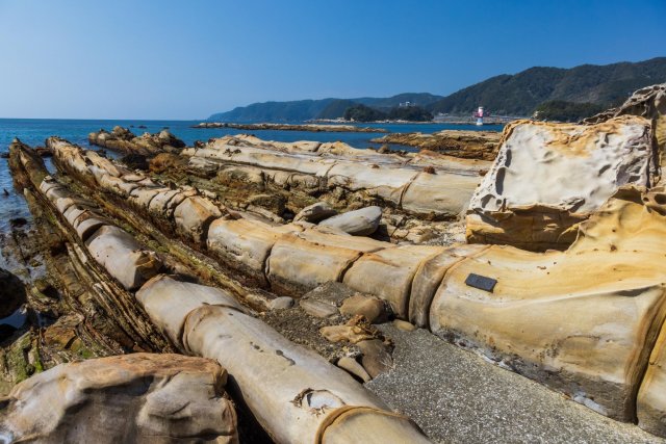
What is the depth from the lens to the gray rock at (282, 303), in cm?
592.2
